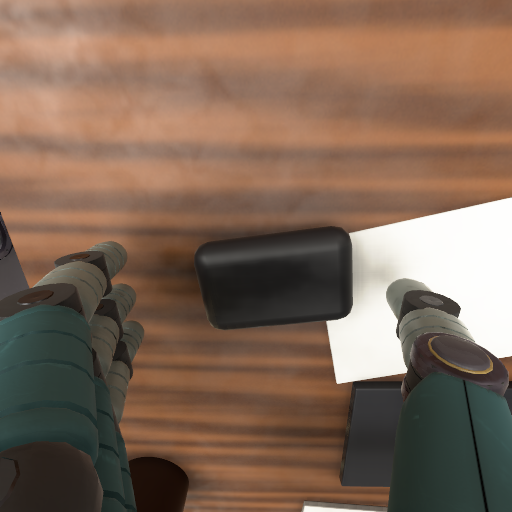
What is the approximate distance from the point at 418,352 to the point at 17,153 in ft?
1.074

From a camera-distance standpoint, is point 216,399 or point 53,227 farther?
point 216,399

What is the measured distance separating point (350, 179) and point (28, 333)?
22.3 centimetres

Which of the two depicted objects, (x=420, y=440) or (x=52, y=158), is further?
(x=52, y=158)

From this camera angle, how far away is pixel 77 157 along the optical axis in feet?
0.680

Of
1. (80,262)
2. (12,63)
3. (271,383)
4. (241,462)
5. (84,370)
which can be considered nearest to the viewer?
(84,370)

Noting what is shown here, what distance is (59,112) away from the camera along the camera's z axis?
196mm

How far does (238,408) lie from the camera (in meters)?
0.303

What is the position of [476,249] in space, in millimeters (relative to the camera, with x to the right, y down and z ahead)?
(206, -6, 224)

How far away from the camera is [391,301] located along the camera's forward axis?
0.186m

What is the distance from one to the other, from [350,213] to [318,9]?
0.150 meters

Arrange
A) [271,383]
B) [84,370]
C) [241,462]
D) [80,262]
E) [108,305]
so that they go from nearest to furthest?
[84,370], [80,262], [108,305], [271,383], [241,462]

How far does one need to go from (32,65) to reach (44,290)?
19.8cm

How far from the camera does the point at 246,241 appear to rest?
0.202 meters

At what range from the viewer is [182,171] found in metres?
0.209

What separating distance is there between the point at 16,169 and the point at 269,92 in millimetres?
229

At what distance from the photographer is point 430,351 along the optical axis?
0.113 metres

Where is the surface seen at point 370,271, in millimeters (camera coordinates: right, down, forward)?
(112, 15, 233)

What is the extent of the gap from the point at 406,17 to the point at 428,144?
9.0 centimetres

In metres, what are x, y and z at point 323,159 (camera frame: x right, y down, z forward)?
(0.057, -0.082, 0.203)

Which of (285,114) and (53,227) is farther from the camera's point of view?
(53,227)

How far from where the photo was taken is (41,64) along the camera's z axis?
0.185m

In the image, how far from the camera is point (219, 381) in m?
0.289
